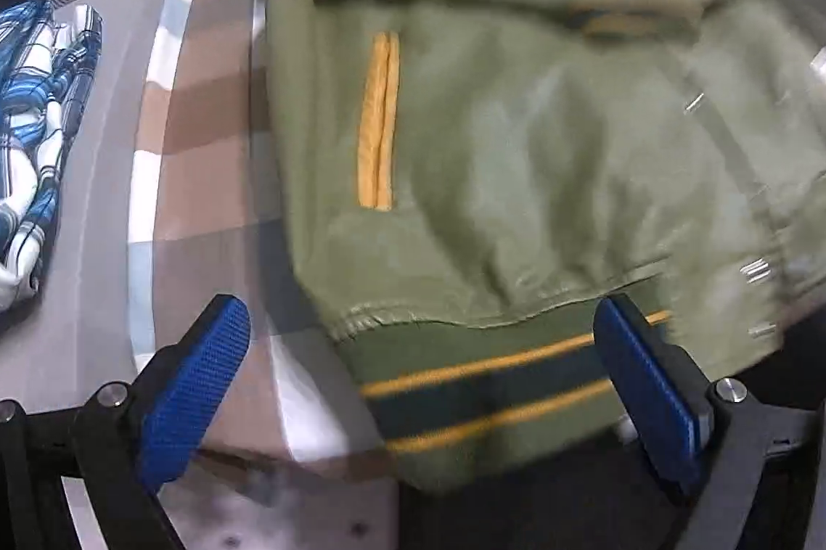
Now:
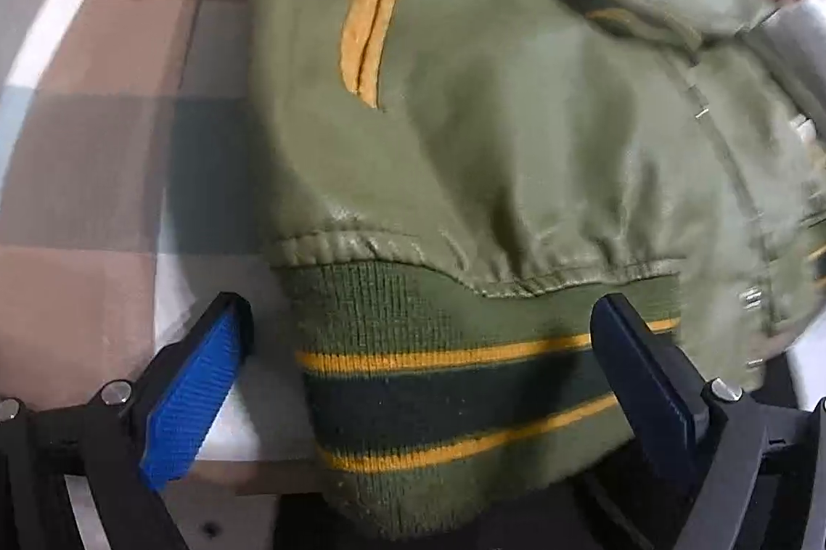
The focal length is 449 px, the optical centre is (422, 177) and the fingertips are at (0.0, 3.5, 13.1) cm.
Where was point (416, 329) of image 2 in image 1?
[428, 361]
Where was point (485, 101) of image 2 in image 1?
[477, 171]
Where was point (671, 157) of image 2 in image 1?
[648, 169]
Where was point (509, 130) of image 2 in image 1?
[497, 194]
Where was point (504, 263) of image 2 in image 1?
[497, 303]
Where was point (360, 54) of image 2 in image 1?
[375, 160]
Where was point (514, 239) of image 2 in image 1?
[500, 286]
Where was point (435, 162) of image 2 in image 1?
[438, 236]
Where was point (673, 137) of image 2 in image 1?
[651, 148]
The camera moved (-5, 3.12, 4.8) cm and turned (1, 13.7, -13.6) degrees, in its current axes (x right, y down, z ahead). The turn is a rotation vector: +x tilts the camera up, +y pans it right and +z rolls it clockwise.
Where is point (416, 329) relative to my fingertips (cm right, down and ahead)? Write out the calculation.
Same point in image 1: (428, 361)
Lens distortion: small
With the camera's turn undone = (428, 361) rotated by (-1, -13.7, 13.6) degrees = (272, 360)
Shift in x = 272 - 416 = -144 px
Pixels from centre = 272 - 422 = -150 px
Depth = (focal length · move right - pixels from centre · move ahead) / shift = (449 · (-5) - (-150) · 4.8) / (-144) = (-2245 - (-720)) / (-144) = -1525 / (-144) = 10.6 cm
Right of the camera ≈ -0.1 cm
Down from the camera ≈ 3.8 cm
Offset = (right, down, depth) - fingertips = (-0.1, 3.8, 10.6) - (0.0, 3.5, 13.1) = (-0.1, 0.3, -2.5) cm
Between the fingers? yes
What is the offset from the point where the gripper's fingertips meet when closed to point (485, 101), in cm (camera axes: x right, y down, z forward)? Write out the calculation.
Same point in image 1: (477, 171)
Lens distortion: small
With the camera's turn undone = (477, 171) rotated by (-1, -13.7, 13.6) degrees = (369, 179)
Shift in x = 369 - 485 = -116 px
Pixels from centre = 369 - 422 = -53 px
Depth = (focal length · move right - pixels from centre · move ahead) / shift = (449 · (-5) - (-53) · 4.8) / (-116) = (-2245 - (-254.4)) / (-116) = -1990.6 / (-116) = 17.2 cm
Right of the camera = (x - centre x) · depth / focal length = (485 - 422) · 17.2 / 449 = 2.4 cm
Down from the camera = (y - centre y) · depth / focal length = (101 - 177) · 17.2 / 449 = -2.9 cm
Offset = (right, down, depth) - fingertips = (2.4, -2.9, 17.2) - (0.0, 3.5, 13.1) = (2.4, -6.4, 4.1) cm
Between the fingers? no
